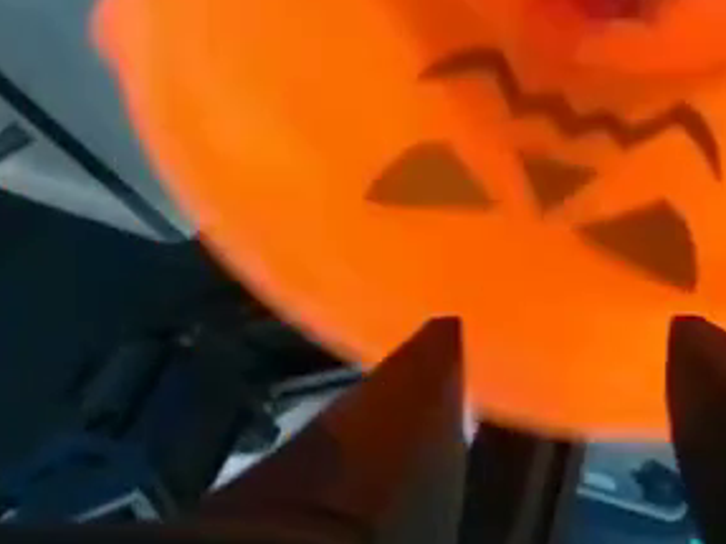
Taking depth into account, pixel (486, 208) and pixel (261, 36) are 6.6 cm apart.
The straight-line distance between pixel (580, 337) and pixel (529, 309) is 1.3 cm.
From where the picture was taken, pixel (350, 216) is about 19.0 cm away.
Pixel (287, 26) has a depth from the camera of 16.9 cm.
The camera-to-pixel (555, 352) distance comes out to 18.5 cm.
